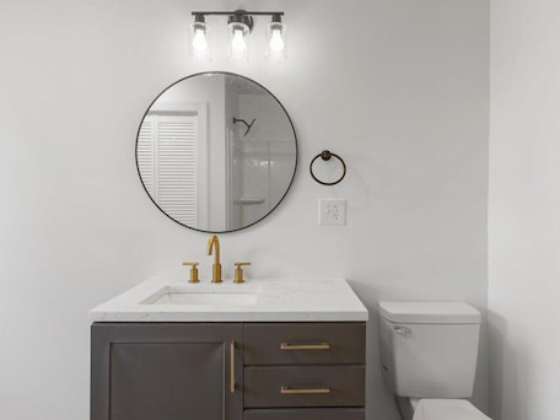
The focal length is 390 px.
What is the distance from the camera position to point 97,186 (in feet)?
6.02

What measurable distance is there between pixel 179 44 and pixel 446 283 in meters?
1.67

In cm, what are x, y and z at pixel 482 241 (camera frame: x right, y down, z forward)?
(96, 15, 182)

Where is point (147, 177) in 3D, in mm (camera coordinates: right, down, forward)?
(-604, -150, 1818)

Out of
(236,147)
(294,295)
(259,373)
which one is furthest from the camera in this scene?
(236,147)

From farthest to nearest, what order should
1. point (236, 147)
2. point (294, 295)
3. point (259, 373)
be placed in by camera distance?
point (236, 147)
point (294, 295)
point (259, 373)

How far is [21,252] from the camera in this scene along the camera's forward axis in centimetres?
183

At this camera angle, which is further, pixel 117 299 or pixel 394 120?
pixel 394 120

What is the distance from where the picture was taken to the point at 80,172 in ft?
6.01

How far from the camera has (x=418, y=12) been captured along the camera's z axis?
1.80 meters

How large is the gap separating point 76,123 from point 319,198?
1.17 metres

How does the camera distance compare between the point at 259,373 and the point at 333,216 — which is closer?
the point at 259,373

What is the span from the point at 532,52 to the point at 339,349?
134 centimetres

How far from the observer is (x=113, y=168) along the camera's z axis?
183 centimetres

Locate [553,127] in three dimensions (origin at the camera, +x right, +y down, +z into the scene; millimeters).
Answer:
(978, -297, 1354)

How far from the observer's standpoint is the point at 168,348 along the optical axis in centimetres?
127

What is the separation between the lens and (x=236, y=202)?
1.82m

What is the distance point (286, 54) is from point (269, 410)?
148 centimetres

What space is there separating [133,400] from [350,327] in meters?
0.74

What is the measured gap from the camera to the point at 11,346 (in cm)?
182

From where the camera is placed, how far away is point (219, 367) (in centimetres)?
127

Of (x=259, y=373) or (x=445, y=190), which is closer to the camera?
(x=259, y=373)

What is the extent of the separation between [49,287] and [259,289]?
0.98 meters
